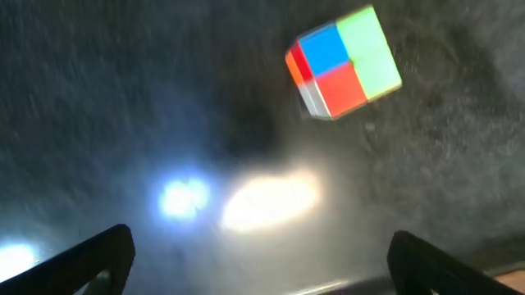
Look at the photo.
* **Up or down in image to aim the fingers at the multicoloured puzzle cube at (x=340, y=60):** up
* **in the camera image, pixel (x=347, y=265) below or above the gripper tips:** below
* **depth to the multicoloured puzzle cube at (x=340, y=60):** 15.8 cm
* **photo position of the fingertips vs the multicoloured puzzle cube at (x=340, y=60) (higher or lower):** lower
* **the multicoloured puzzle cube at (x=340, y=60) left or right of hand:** right
